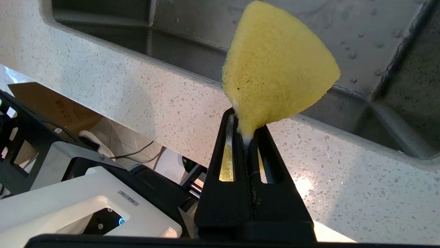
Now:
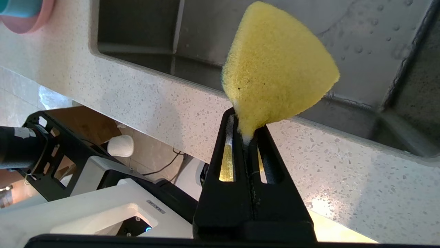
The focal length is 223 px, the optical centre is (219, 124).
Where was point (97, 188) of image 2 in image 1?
[63, 177]
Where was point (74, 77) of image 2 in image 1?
[26, 50]
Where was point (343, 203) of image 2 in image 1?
[328, 204]
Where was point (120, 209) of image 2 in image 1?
[88, 202]
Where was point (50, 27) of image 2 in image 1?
out of view
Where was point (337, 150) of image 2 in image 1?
[326, 148]
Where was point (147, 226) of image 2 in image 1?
[120, 217]
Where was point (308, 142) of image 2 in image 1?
[295, 138]
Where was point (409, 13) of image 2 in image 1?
out of view
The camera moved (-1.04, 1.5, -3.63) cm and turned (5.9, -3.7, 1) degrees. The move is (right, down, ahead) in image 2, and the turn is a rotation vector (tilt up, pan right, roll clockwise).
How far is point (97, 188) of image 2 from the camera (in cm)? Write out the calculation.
In image 1: (63, 177)
Lens distortion: small
Without the rotation = (63, 177) rotated by (-5.9, 3.7, -1) degrees = (80, 202)
Disparity in x = 80 - 97 = -17 px
Pixels from centre = 80 - 219 = -139 px
Depth = (focal length * move right - pixels from centre * move ahead) / disparity = (223 * (-1.04) - (-139) * (-3.63)) / (-17) = (-231.92 - 504.57) / (-17) = -736.49 / (-17) = 43.3 cm
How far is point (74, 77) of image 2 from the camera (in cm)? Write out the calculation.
In image 1: (26, 50)
Lens distortion: small
Without the rotation = (26, 50) rotated by (-5.9, 3.7, -1) degrees = (54, 81)
Disparity in x = 54 - 74 = -20 px
Pixels from centre = 54 - 219 = -165 px
Depth = (focal length * move right - pixels from centre * move ahead) / disparity = (223 * (-1.04) - (-165) * (-3.63)) / (-20) = (-231.92 - 598.95) / (-20) = -830.87 / (-20) = 41.5 cm
